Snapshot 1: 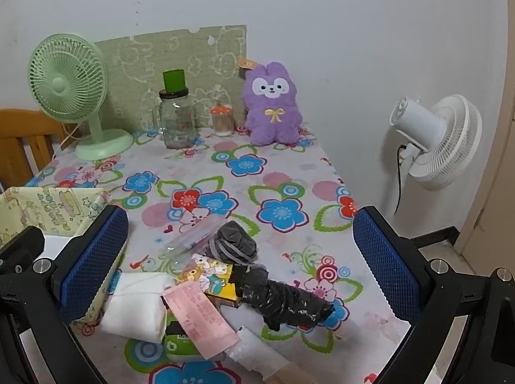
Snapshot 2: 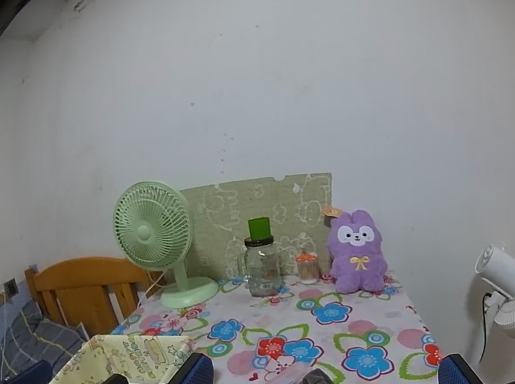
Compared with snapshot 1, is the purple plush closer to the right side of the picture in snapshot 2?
Yes
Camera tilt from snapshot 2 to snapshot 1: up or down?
Down
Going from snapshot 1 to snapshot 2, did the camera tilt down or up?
Up
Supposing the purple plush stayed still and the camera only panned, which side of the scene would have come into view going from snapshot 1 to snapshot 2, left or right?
Left
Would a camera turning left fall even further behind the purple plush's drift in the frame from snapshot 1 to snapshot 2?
Yes
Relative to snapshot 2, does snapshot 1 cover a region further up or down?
Down
